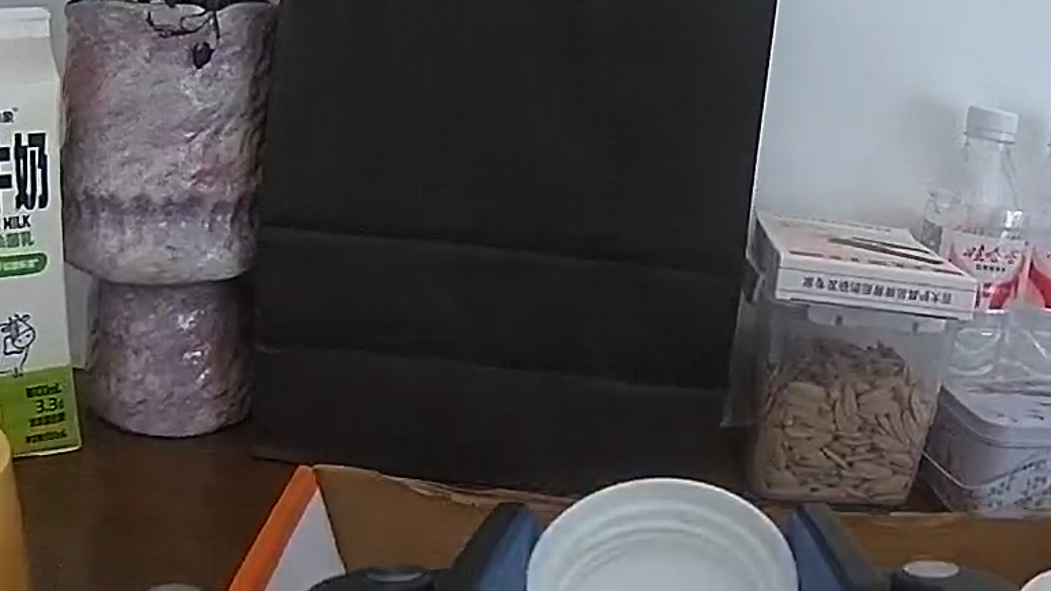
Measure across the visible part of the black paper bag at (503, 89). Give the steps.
Real span ≈ 24.5 cm
Edges: (275, 65), (758, 116)
Span in pixels = √((758 - 275)² + (116 - 65)²) = 486 px
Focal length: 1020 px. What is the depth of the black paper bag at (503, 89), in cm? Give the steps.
Depth = focal length × real span / span in pixels = 1020 × 24.5 / 486 = 51.4 cm
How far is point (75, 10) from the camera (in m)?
0.452
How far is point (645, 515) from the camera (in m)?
0.140
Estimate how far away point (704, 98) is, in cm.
49.6
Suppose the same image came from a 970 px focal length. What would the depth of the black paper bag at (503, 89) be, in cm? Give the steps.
Depth = focal length × real span / span in pixels = 970 × 24.5 / 486 = 48.9 cm
